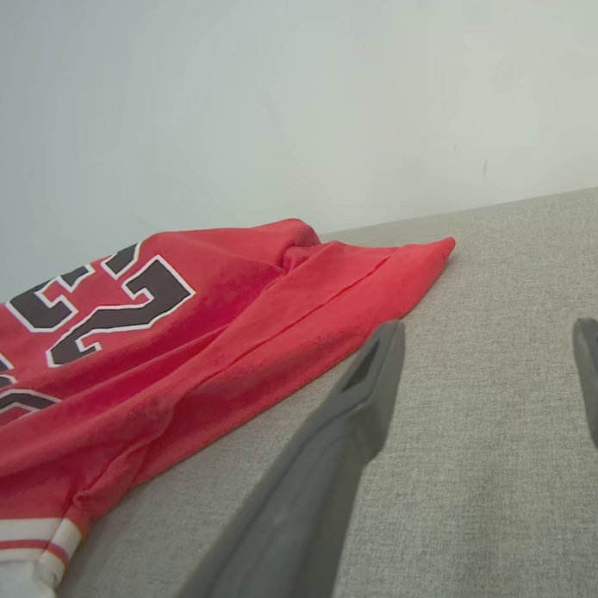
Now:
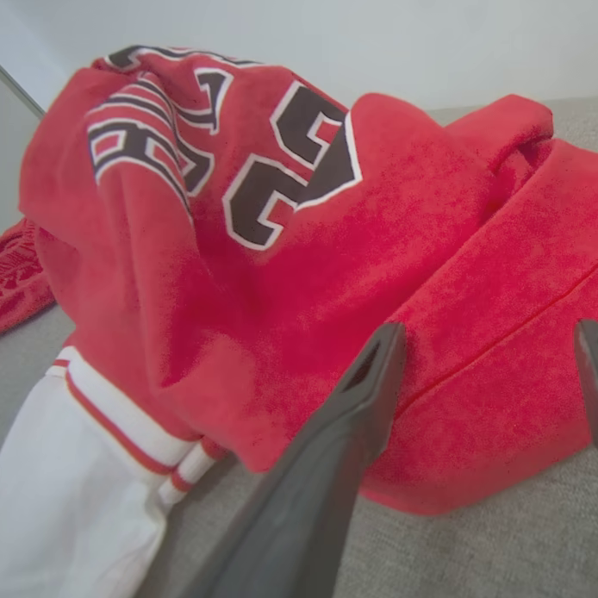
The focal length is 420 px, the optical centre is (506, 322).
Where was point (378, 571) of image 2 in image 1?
[214, 446]
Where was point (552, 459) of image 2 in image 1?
[310, 380]
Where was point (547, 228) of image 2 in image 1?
[314, 282]
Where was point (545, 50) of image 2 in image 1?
[365, 202]
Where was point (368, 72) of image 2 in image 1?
[229, 218]
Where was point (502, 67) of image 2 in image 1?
[336, 213]
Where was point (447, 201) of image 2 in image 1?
[260, 272]
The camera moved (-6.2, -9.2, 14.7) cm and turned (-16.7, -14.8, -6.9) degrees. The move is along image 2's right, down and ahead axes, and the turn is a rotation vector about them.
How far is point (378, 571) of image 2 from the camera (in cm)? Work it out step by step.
Match in image 1: (214, 446)
Lens distortion: too large to triangulate
Depth by eye: about 11.8 cm
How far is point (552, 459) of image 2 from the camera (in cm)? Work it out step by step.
Match in image 1: (310, 380)
Lens distortion: small
Corrected for the turn = (310, 380) rotated by (16.7, 14.8, 6.9) degrees = (432, 240)
Shift in y = 240 - 459 = -219 px
Pixels from centre = 240 - 322 = -82 px
Depth = (focal length * move down - pixels from centre * move ahead) / shift = (420 * (-9.2) - (-82) * 14.7) / (-219) = (-3864 - (-1205.4)) / (-219) = -2658.6 / (-219) = 12.1 cm
